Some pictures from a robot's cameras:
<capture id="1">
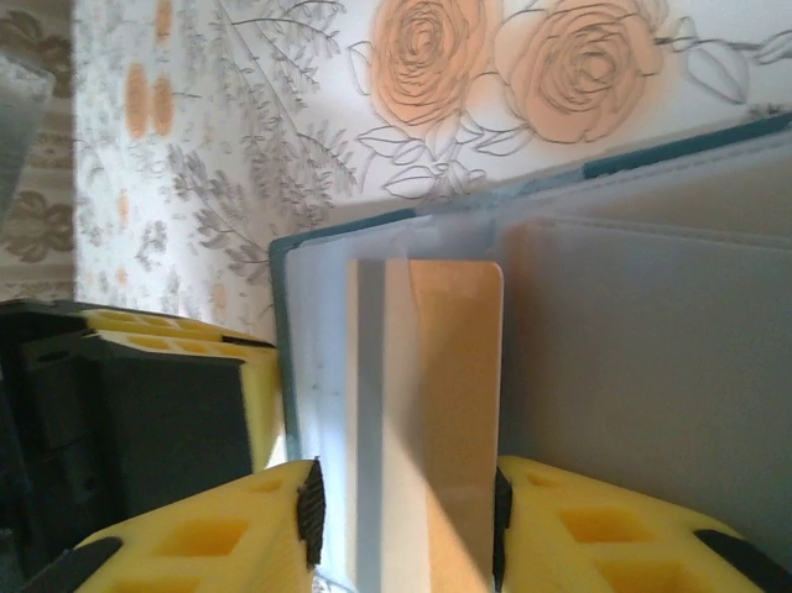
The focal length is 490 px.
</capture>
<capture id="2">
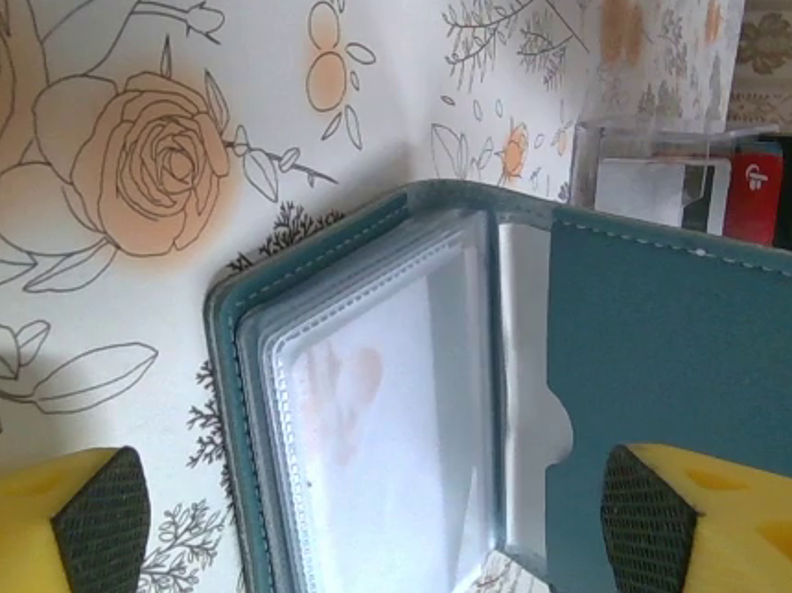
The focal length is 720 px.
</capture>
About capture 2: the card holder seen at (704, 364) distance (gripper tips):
6.8 cm
